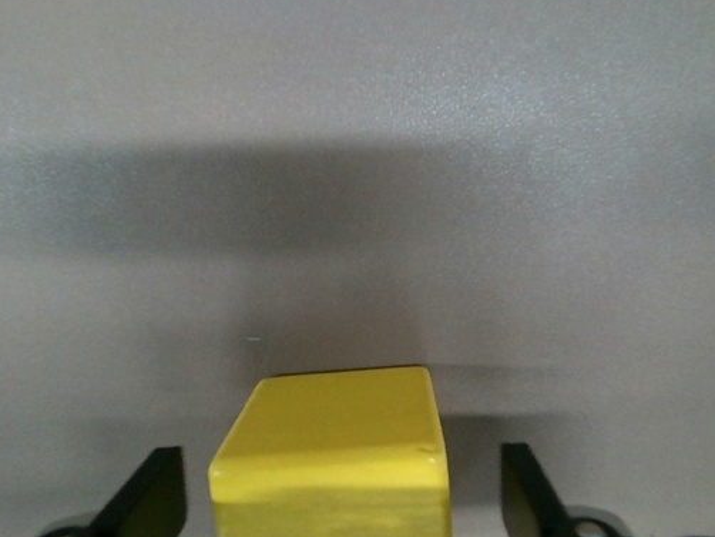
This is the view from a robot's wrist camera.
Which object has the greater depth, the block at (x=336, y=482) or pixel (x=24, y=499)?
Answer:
pixel (x=24, y=499)
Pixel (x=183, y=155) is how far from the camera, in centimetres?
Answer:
15.2
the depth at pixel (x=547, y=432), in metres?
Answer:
0.162
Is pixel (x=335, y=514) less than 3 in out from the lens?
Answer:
no
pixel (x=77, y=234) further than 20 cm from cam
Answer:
no
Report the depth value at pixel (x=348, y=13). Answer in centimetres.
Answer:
14.3
